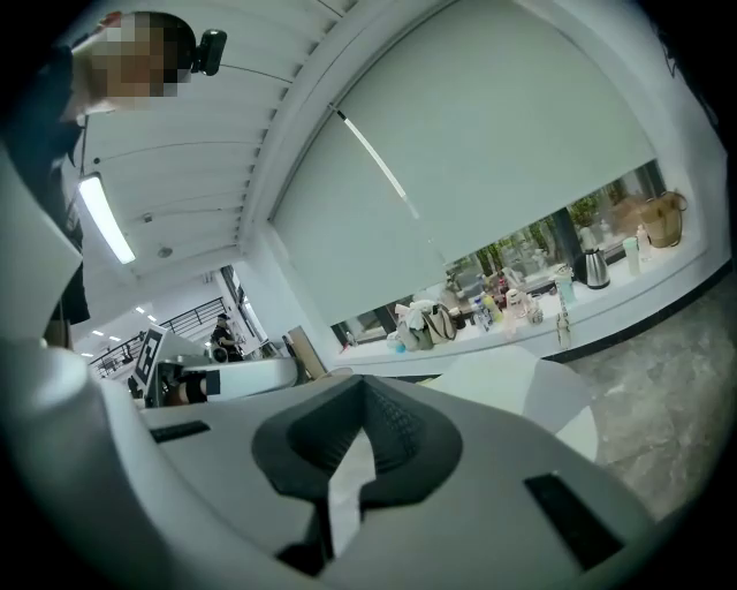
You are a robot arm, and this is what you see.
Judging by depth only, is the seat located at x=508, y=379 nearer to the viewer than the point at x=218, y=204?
Yes
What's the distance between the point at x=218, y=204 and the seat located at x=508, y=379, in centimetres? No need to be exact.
It comes to 322 centimetres.
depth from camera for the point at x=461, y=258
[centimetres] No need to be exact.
The depth is 108 centimetres.
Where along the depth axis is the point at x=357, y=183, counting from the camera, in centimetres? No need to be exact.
Roughly 130 centimetres from the viewpoint.
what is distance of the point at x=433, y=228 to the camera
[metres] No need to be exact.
The camera is 1.11 metres from the point at x=433, y=228.
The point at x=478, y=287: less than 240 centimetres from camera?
Yes
